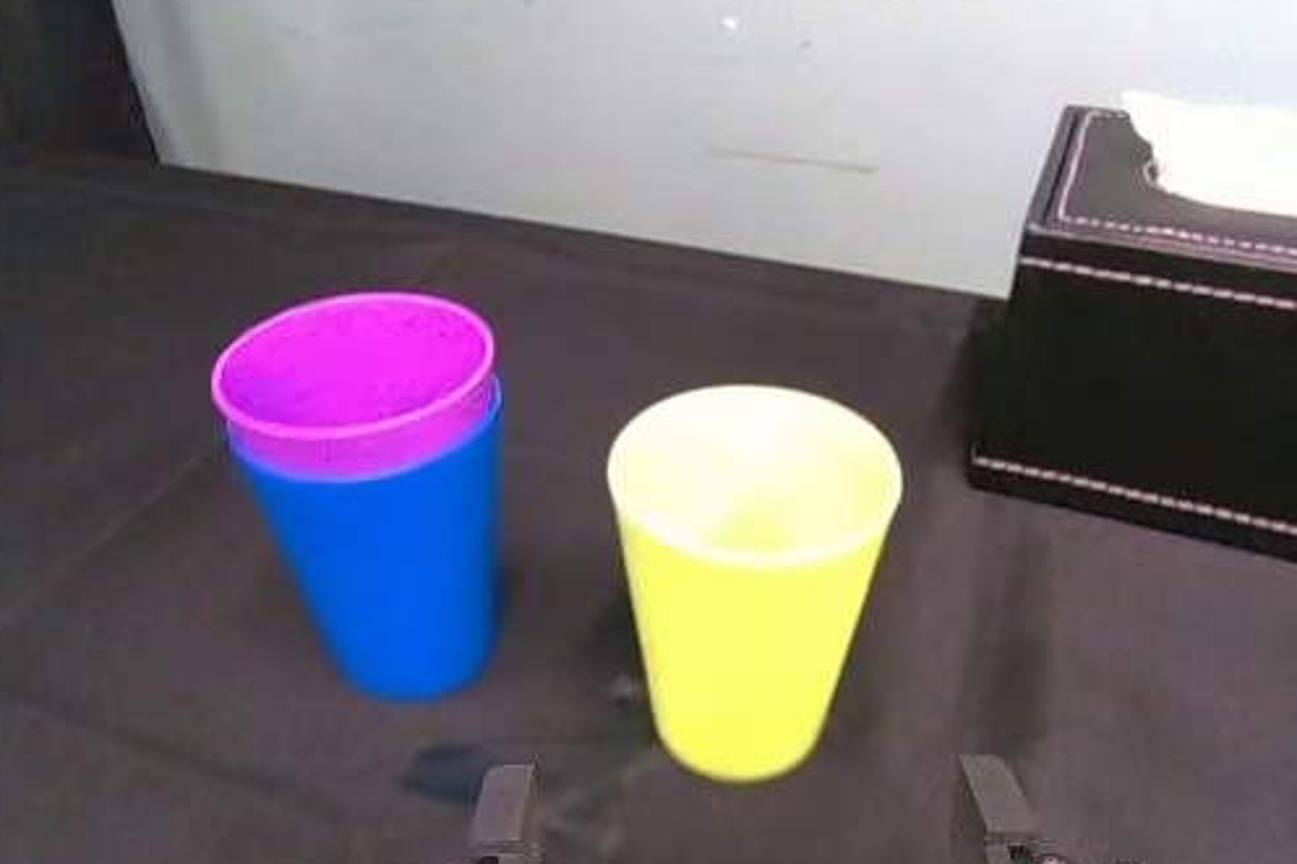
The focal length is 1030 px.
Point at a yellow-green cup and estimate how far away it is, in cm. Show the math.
Pixel: (755, 494)
Endpoints: (665, 744), (783, 390)
Size in the image = √((783 − 665)² + (744 − 390)²) = 373 px
Real size ≈ 9.2 cm
Depth = focal length × real size ÷ size in the image = 1030 × 9.2 ÷ 373 = 25.4 cm
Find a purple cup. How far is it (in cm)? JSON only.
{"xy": [353, 385], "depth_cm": 27.2}
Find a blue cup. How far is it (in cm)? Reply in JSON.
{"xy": [390, 554], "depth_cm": 23.8}
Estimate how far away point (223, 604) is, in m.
0.31
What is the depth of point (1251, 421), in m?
0.30
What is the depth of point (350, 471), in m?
0.22
